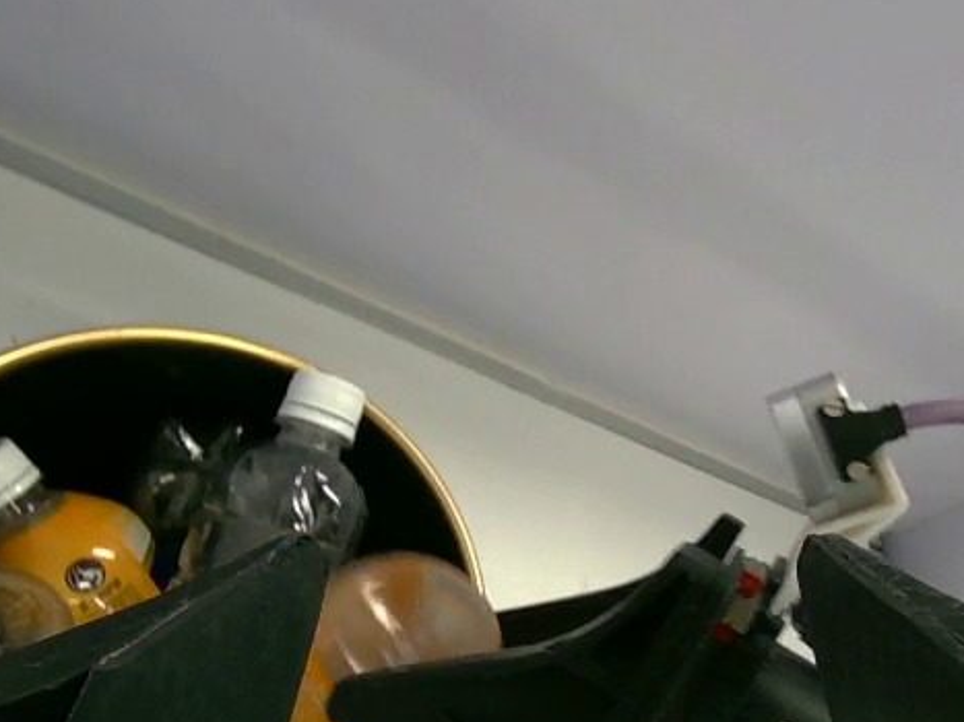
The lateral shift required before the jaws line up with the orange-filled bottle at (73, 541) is 18.7 cm left.
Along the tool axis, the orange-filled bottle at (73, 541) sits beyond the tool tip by 8.4 cm.
